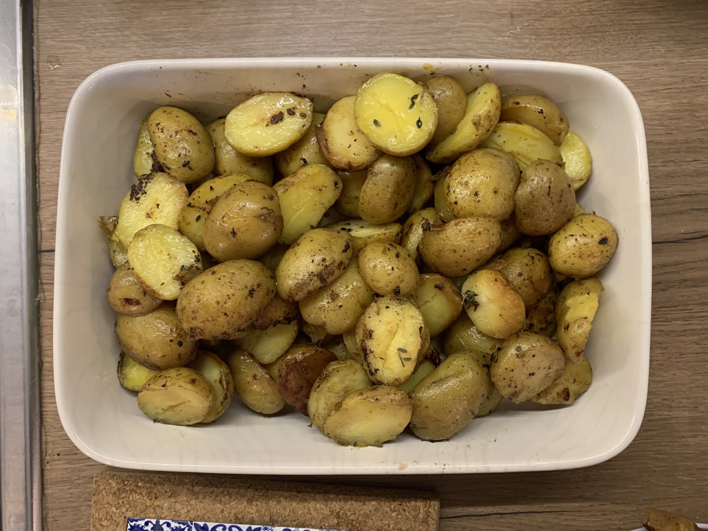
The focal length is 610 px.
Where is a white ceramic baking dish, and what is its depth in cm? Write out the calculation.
Pixel: (292, 436)
Edges: (58, 266), (648, 296)
Apparent span = sqrt((648 - 58)^2 + (296 - 266)^2) = 591 px
True span ≈ 32.7 cm
Depth = focal length * true span / apparent span = 610 * 32.7 / 591 = 33.8 cm
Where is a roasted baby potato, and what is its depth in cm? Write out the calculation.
Pixel: (225, 299)
Edges: (182, 324), (272, 273)
Apparent span = sqrt((272 - 182)^2 + (324 - 273)^2) = 103 px
True span ≈ 5.3 cm
Depth = focal length * true span / apparent span = 610 * 5.3 / 103 = 31.4 cm
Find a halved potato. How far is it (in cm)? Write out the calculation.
Pixel: (267, 123)
Edges: (226, 137), (311, 108)
Apparent span = sqrt((311 - 226)^2 + (137 - 108)^2) = 90 px
True span ≈ 5.1 cm
Depth = focal length * true span / apparent span = 610 * 5.1 / 90 = 34.6 cm
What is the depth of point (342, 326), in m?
0.34
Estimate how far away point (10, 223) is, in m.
0.39
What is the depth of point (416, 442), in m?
0.33
